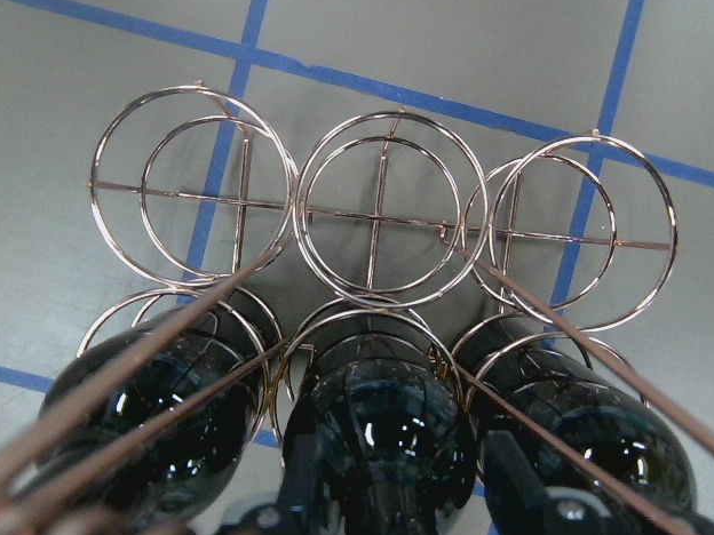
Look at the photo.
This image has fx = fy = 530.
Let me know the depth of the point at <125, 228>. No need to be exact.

0.34 metres.

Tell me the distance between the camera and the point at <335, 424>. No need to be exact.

0.16 metres.

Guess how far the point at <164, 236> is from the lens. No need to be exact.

0.34 metres.

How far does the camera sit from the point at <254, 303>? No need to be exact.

0.34 metres.

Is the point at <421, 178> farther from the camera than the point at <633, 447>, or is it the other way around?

The point at <421, 178>.

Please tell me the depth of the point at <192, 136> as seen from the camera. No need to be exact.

0.34 metres.

